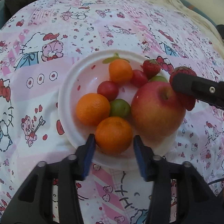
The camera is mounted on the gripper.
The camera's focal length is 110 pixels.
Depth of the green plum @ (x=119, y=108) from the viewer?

141 millimeters

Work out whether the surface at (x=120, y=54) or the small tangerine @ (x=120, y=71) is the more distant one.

The surface at (x=120, y=54)

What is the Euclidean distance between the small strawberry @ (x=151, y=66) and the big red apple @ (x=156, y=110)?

95 millimeters

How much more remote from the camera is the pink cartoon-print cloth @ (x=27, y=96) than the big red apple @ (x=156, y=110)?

21 millimeters

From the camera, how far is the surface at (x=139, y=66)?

186 millimeters

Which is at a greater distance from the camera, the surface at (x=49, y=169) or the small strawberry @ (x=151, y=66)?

The small strawberry @ (x=151, y=66)

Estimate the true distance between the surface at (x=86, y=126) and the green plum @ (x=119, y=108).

51 millimeters

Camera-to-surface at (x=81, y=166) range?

71 millimeters

